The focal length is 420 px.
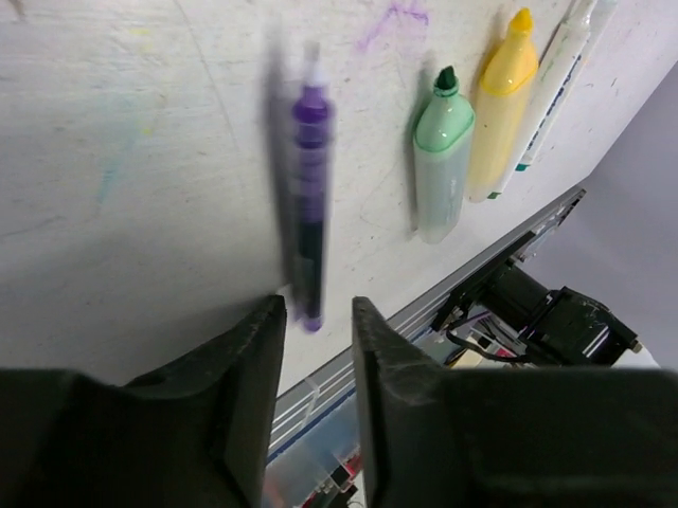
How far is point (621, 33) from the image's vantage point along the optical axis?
0.247 meters

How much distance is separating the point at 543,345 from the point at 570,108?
255 mm

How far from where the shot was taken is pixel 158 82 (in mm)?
69

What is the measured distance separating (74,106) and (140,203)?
0.077 ft

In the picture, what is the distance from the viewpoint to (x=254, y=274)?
0.130 m

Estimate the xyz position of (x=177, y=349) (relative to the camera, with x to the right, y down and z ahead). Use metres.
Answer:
(-0.047, 0.028, 0.126)

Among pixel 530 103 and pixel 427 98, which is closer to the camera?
pixel 427 98

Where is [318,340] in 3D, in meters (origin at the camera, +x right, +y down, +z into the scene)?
(-0.006, 0.042, 0.213)

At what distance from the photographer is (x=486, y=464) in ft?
0.097

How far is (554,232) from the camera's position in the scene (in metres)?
0.713

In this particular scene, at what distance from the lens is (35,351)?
8.8 centimetres

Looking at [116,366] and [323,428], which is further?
[323,428]

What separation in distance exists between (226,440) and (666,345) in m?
0.814

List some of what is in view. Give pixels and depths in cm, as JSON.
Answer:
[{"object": "purple pen", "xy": [306, 200], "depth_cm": 11.8}]

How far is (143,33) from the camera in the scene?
63 millimetres

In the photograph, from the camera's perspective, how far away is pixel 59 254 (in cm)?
7.7

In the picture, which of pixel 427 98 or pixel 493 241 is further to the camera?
pixel 493 241
